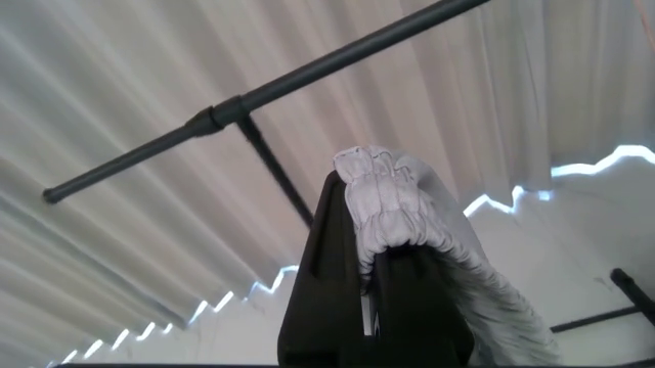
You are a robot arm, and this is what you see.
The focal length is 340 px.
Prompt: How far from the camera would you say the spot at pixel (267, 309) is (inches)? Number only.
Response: 65.3

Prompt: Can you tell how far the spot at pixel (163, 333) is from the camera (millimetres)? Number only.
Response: 1829

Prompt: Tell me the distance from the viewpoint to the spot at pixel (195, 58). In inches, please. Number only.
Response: 40.5

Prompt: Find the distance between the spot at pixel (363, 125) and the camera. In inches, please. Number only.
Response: 49.3

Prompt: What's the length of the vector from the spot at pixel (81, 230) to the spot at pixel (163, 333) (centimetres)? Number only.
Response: 77.7

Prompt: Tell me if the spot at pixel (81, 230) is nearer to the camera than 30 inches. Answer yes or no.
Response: No.

